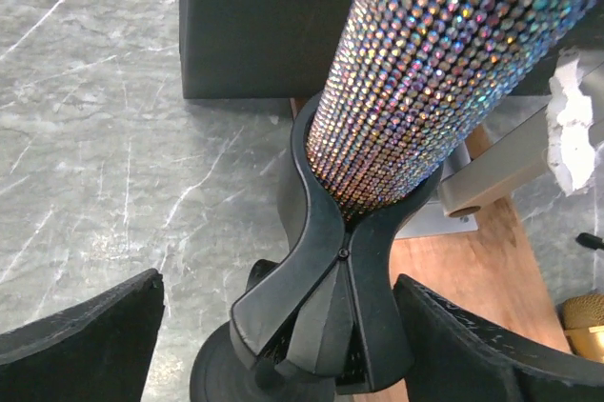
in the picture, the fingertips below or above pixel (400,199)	below
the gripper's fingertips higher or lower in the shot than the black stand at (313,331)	higher
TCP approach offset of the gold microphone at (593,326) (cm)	9
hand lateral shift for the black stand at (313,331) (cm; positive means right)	1
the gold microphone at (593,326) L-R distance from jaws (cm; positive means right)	28
